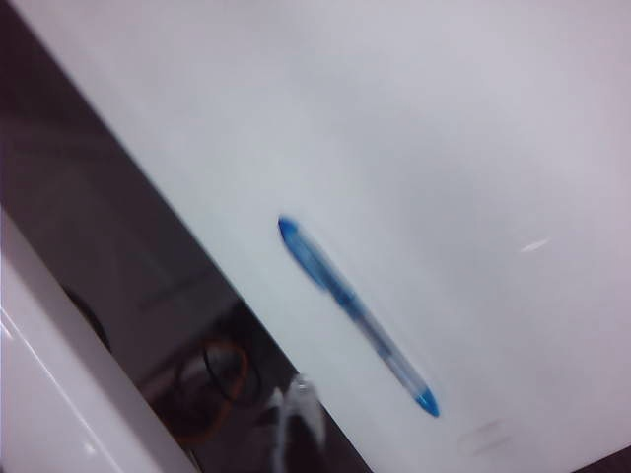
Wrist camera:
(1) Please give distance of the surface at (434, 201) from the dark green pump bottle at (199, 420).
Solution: I can't answer that: there isn't a dark green pump bottle in the photo.
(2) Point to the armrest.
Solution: There isn't an armrest in this view.
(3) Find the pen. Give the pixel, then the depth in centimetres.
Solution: (355, 313), 28.1 cm
